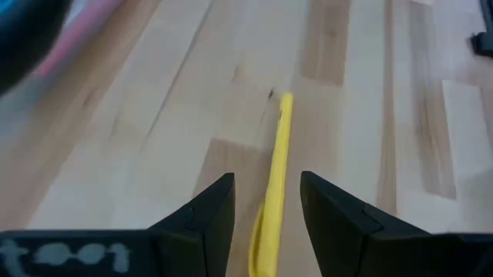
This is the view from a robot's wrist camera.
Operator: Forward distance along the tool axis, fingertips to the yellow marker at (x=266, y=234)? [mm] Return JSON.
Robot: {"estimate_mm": 23}
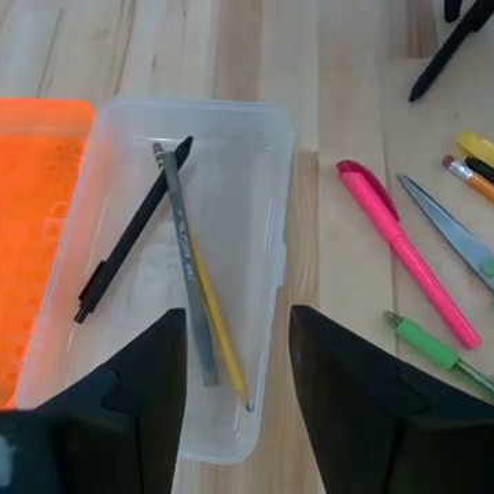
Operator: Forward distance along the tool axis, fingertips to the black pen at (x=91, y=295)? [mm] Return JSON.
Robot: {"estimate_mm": 156}
